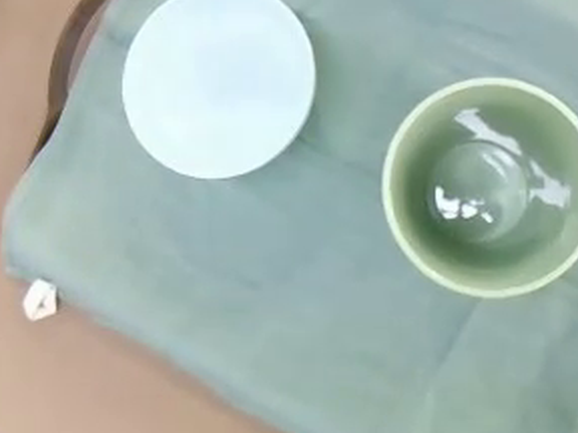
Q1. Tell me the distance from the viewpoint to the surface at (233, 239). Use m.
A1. 0.463

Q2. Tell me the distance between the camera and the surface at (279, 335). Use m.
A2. 0.454

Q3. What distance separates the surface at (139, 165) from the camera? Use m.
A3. 0.472

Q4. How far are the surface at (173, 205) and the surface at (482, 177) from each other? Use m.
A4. 0.196

